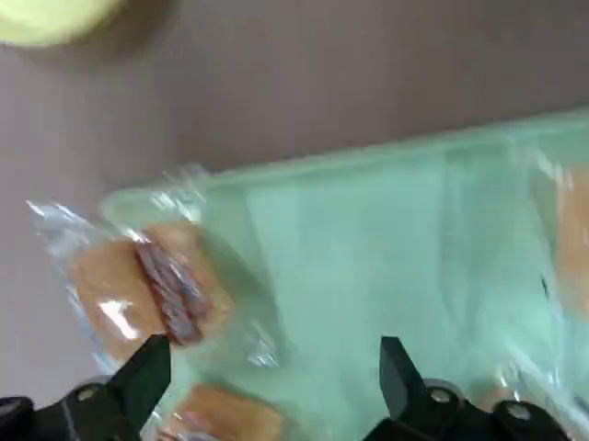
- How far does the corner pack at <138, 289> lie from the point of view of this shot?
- About 20.6 cm.
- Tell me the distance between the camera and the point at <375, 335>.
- About 22.4 cm.
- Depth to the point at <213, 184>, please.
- About 22.9 cm.
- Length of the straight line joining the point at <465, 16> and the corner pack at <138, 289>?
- About 22.8 cm.
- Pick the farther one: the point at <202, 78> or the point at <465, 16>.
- The point at <202, 78>.
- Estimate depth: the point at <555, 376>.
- About 20.3 cm.
